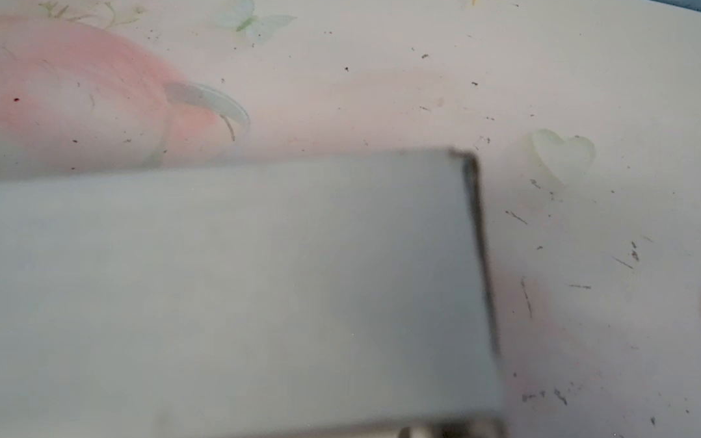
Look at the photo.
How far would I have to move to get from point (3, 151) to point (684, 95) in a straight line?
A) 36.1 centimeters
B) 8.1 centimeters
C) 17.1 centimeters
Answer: A) 36.1 centimeters
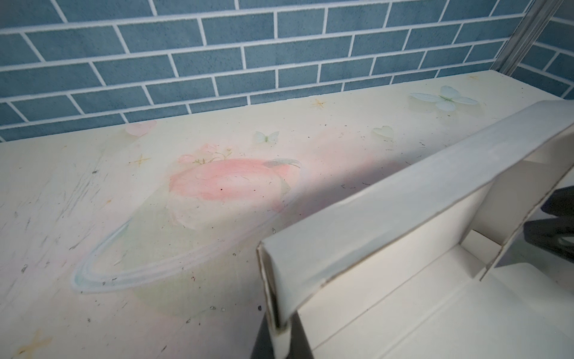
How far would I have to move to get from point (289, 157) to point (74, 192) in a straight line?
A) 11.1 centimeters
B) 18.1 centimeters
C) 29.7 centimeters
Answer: C) 29.7 centimeters
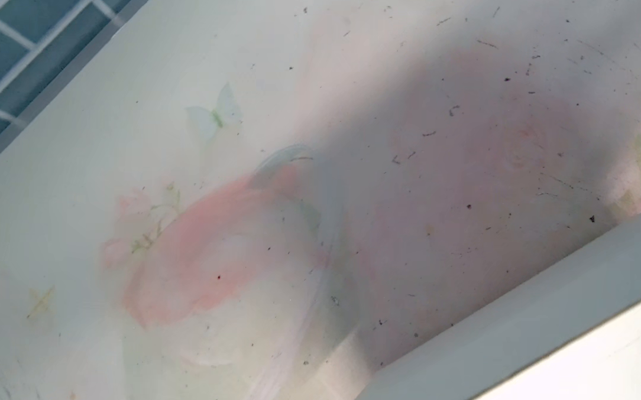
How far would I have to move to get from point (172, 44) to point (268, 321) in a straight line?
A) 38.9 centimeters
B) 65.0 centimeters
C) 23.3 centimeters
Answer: C) 23.3 centimeters
